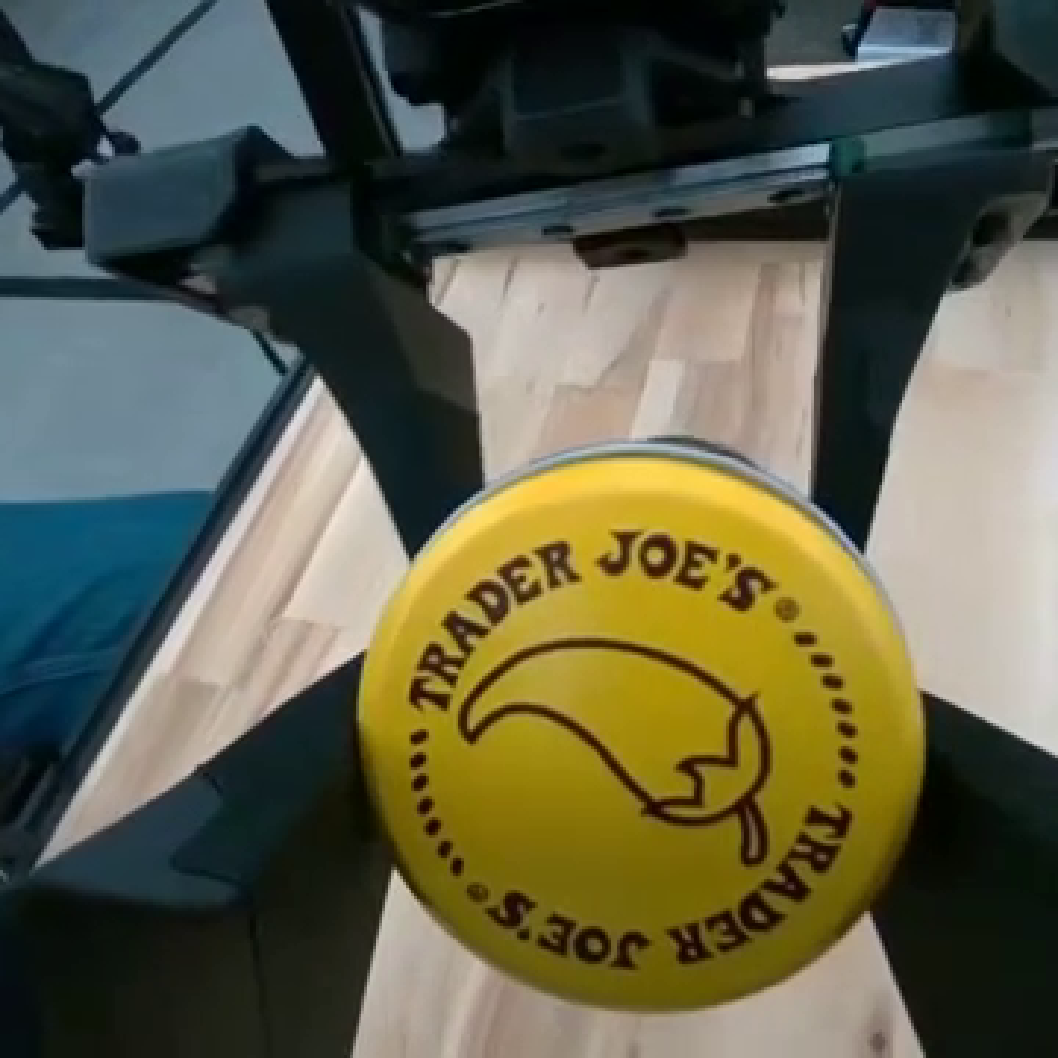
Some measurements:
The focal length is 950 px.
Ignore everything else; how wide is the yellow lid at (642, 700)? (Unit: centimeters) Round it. 5
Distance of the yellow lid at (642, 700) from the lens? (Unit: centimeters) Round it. 8
